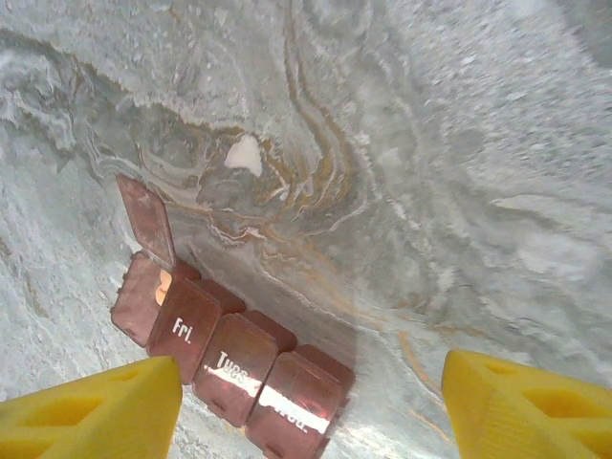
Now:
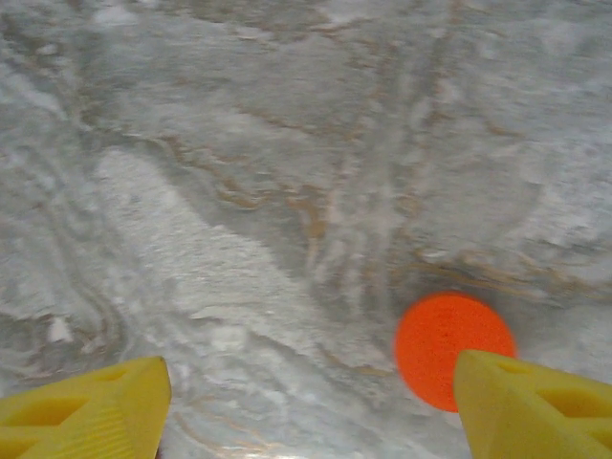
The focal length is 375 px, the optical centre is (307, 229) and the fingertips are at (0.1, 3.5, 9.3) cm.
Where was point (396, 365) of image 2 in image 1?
out of view
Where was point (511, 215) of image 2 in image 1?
out of view
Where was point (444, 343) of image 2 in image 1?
out of view
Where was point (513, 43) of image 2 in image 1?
out of view
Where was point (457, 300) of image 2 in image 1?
out of view
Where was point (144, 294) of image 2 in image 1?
[414, 142]
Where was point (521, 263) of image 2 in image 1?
out of view
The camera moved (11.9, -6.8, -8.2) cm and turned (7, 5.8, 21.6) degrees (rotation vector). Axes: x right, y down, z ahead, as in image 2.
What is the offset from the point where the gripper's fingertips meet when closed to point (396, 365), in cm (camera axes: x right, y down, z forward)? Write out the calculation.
Same point in image 1: out of view, so can't triangulate
Estimated depth: about 18.6 cm
Right of the camera = (x - centre x) * depth / focal length = (396 - 307) * 18.6 / 375 = 4.4 cm
Down from the camera = (y - centre y) * depth / focal length = (365 - 229) * 18.6 / 375 = 6.7 cm
Offset = (right, down, depth) - fingertips = (4.4, 6.7, 18.6) - (0.1, 3.5, 9.3) = (4.3, 3.2, 9.3) cm
Would the fingertips close on that exact spot? no
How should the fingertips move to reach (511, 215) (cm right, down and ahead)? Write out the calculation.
Same point in image 1: out of view, so can't triangulate
Estimated depth: about 17.3 cm
Right of the camera = (x - centre x) * depth / focal length = (511 - 307) * 17.3 / 375 = 9.4 cm
Down from the camera = (y - centre y) * depth / focal length = (215 - 229) * 17.3 / 375 = -0.6 cm
Offset = (right, down, depth) - fingertips = (9.4, -0.6, 17.3) - (0.1, 3.5, 9.3) = (9.3, -4.1, 8.0) cm
Would the fingertips close on that exact spot? no
